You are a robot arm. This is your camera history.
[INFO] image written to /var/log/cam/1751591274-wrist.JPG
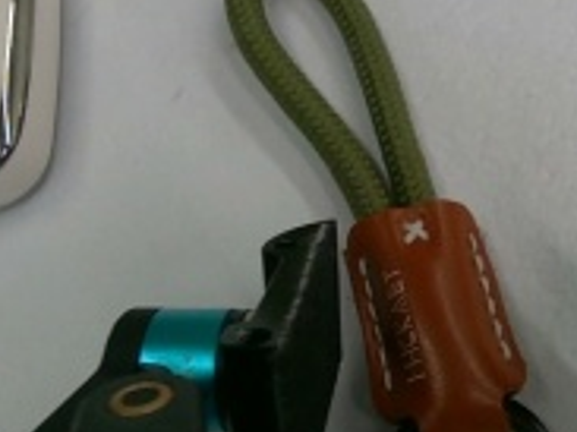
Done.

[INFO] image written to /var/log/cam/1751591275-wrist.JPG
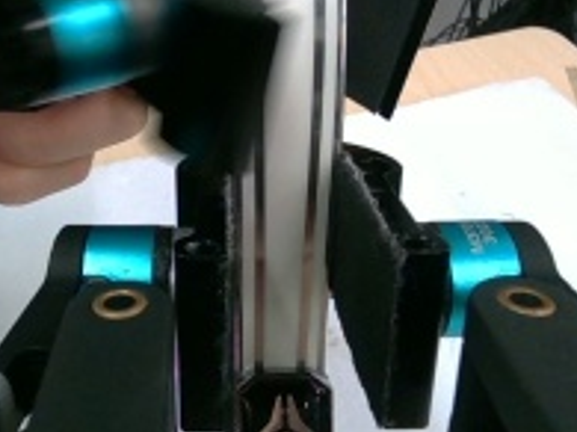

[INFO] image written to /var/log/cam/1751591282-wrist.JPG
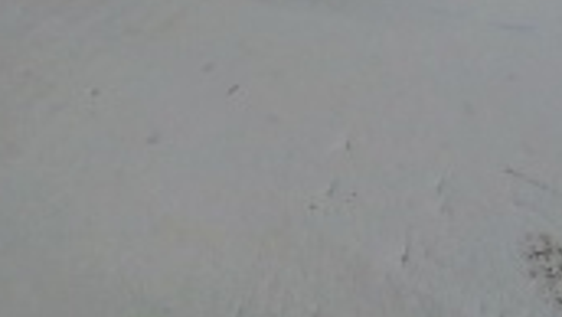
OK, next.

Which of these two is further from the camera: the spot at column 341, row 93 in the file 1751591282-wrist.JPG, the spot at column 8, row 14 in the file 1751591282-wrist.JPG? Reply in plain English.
Measured from the camera, the farther of the spot at column 341, row 93 in the file 1751591282-wrist.JPG and the spot at column 8, row 14 in the file 1751591282-wrist.JPG is the spot at column 8, row 14 in the file 1751591282-wrist.JPG.
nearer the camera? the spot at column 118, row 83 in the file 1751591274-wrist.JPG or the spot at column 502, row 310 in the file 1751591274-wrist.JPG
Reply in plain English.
Out of the spot at column 118, row 83 in the file 1751591274-wrist.JPG and the spot at column 502, row 310 in the file 1751591274-wrist.JPG, closest to the camera is the spot at column 502, row 310 in the file 1751591274-wrist.JPG.
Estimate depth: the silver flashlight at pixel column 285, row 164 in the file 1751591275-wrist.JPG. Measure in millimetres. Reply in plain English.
The camera sees the silver flashlight at pixel column 285, row 164 in the file 1751591275-wrist.JPG at a depth of 84 millimeters.
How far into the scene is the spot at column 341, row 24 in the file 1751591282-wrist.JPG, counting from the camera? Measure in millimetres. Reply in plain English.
The depth of the spot at column 341, row 24 in the file 1751591282-wrist.JPG is 251 millimeters.
